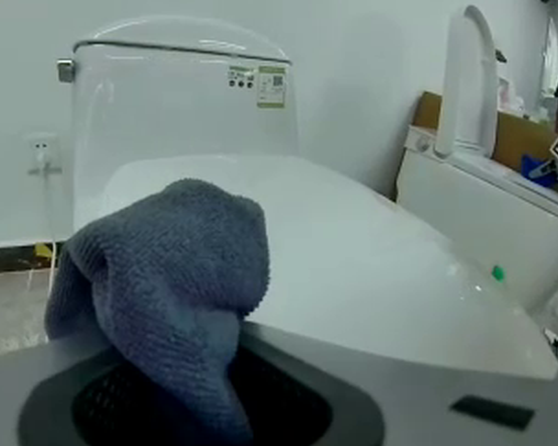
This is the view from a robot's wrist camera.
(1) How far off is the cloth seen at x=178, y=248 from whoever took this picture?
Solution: about 2.9 in
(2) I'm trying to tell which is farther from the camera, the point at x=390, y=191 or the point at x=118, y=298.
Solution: the point at x=390, y=191
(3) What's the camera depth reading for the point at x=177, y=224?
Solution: about 3.1 in
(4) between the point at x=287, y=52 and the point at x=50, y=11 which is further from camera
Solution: the point at x=287, y=52
